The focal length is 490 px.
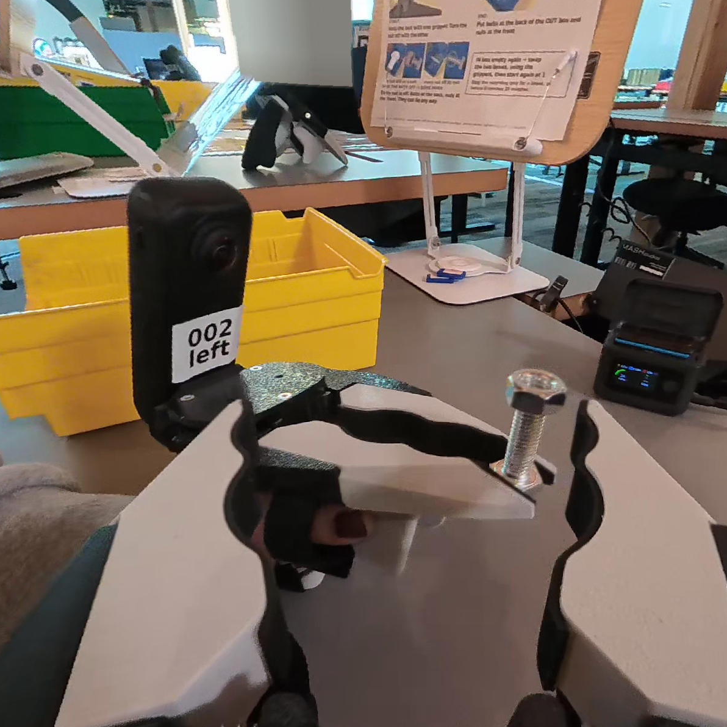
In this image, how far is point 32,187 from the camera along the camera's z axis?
28.28 inches

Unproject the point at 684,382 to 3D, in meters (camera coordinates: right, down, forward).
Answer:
(0.251, 0.017, 0.360)

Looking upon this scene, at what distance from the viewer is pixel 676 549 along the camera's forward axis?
0.240ft

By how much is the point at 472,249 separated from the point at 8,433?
2.097 feet

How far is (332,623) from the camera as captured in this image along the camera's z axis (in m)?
0.238

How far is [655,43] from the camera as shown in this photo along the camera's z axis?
410.0cm

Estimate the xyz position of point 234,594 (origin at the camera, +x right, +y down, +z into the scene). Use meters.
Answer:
(-0.019, 0.036, 0.073)

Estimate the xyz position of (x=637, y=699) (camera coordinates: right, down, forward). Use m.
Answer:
(0.034, 0.042, 0.052)

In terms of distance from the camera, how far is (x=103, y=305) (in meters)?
0.359

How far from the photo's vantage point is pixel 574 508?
0.100 metres

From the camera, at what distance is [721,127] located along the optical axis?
150.4cm

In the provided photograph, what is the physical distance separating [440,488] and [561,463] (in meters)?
0.220

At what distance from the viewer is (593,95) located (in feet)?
1.724

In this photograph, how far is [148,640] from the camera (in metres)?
0.067
